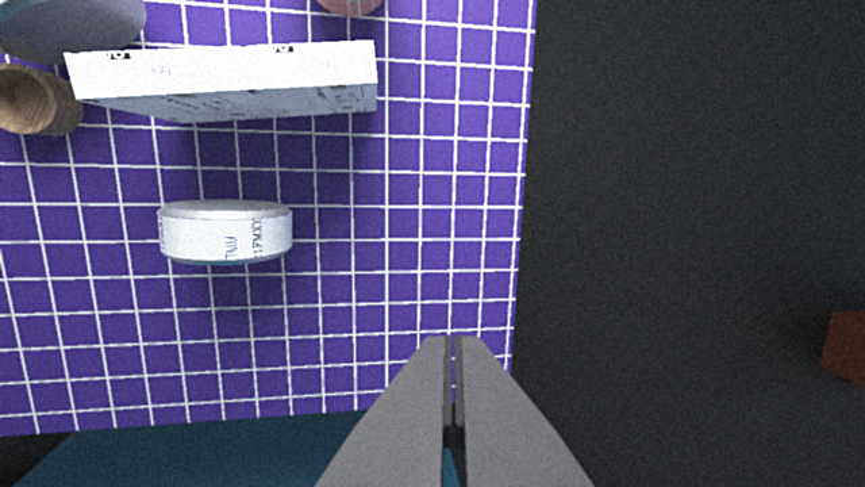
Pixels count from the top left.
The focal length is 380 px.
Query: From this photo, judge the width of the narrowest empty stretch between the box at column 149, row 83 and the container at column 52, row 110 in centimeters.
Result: approximately 6.7 centimeters
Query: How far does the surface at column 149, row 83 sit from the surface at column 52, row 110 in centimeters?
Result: approximately 13.7 centimeters
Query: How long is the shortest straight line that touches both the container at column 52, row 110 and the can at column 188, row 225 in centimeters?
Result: approximately 9.4 centimeters
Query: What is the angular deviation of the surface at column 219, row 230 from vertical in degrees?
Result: approximately 79 degrees
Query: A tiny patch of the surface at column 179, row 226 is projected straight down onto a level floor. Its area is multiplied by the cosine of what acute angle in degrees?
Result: approximately 23 degrees
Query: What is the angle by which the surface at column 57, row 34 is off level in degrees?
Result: approximately 90 degrees
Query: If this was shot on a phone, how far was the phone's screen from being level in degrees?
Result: approximately 15 degrees
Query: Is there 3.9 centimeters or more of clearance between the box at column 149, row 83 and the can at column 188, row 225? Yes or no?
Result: yes
